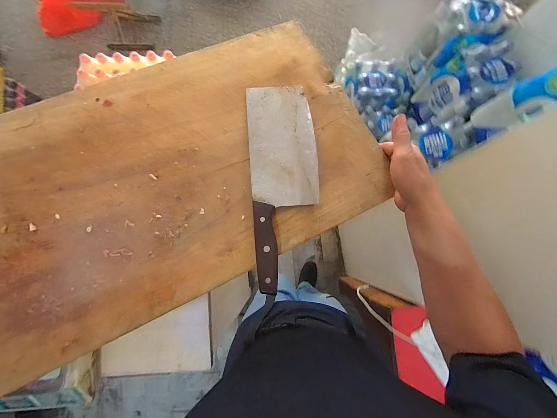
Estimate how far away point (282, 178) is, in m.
0.35
